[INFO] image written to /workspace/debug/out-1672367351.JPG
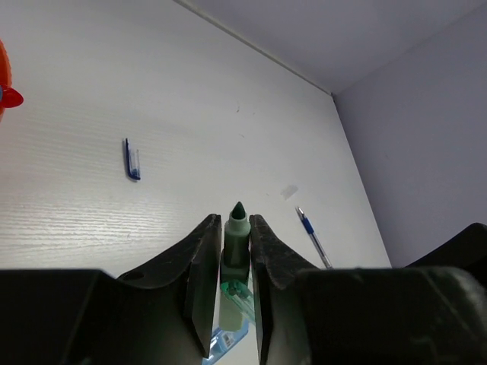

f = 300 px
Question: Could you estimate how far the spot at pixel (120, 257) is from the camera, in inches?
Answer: 11.1 inches

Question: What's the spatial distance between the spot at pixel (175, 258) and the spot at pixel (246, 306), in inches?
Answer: 2.1 inches

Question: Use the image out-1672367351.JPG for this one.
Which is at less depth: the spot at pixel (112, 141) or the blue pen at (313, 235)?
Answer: the spot at pixel (112, 141)

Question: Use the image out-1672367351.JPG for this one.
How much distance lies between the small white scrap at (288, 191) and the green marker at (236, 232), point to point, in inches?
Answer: 16.7 inches

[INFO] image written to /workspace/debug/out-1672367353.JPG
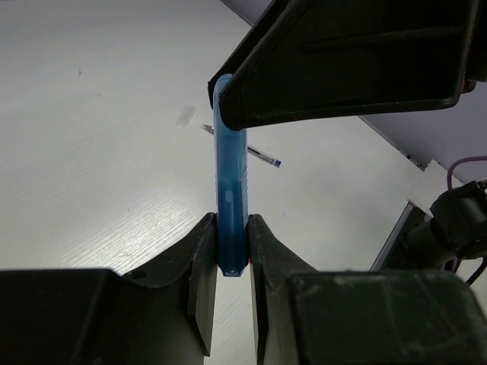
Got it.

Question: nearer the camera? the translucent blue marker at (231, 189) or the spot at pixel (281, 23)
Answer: the spot at pixel (281, 23)

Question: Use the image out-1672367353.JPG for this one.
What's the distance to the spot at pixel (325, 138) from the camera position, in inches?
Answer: 22.5 inches

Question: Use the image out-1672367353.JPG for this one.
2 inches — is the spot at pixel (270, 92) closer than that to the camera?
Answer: no

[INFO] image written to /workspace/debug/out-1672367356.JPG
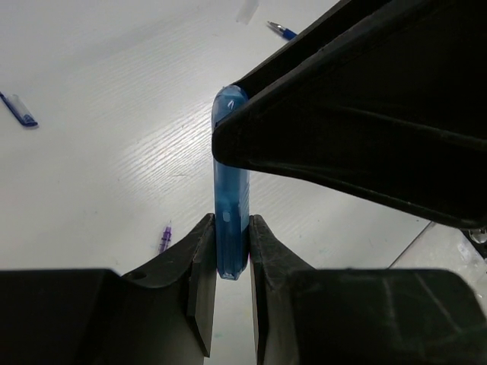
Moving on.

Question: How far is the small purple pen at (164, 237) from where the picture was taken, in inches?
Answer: 11.5 inches

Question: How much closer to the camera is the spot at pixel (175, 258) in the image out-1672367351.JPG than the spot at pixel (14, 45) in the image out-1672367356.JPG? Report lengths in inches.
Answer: 8.6 inches

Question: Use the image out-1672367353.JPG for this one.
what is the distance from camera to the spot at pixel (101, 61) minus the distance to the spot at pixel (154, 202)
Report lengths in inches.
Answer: 4.3 inches

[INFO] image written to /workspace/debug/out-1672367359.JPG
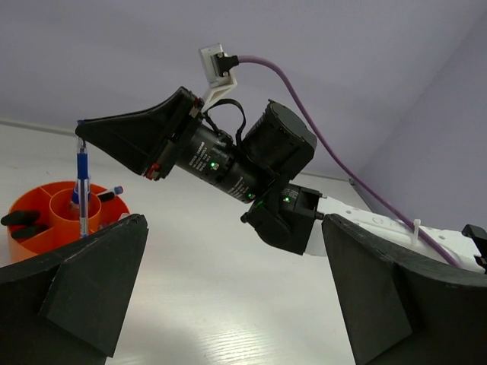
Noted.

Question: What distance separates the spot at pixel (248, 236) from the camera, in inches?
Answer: 25.8 inches

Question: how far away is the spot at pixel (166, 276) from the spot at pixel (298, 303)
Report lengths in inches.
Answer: 10.1 inches

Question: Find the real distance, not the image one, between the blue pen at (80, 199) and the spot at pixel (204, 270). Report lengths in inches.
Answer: 10.9 inches

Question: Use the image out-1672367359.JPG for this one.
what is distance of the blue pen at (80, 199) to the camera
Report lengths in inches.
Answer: 12.8 inches

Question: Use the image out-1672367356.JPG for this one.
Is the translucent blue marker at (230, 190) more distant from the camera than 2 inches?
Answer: yes

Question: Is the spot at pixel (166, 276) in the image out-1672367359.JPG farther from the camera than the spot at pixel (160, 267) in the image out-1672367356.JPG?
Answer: yes

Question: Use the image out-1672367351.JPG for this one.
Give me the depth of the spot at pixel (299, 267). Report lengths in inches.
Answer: 3.2 inches

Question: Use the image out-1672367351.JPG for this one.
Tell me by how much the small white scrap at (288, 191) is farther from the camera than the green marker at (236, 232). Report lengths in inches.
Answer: 16.4 inches

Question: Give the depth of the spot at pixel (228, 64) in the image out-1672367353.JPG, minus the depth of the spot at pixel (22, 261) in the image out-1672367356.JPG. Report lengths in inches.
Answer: -5.5 inches

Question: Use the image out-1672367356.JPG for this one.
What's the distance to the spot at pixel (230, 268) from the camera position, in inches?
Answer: 4.9 inches

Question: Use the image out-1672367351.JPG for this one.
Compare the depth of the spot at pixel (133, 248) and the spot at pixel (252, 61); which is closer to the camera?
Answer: the spot at pixel (133, 248)

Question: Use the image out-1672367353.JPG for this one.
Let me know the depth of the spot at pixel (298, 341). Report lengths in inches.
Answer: 1.2 inches

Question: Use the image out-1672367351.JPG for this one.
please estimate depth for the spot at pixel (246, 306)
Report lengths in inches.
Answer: 5.1 inches

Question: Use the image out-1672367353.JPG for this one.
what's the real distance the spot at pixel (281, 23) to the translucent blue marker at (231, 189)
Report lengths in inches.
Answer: 2.4 inches

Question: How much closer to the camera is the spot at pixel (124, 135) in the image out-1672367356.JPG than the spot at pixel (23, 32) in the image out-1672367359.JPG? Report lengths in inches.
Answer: 10.0 inches

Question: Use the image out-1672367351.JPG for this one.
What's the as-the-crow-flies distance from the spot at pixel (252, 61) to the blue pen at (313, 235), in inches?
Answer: 14.8 inches

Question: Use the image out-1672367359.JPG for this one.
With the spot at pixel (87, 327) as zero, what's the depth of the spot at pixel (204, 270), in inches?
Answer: 17.5 inches

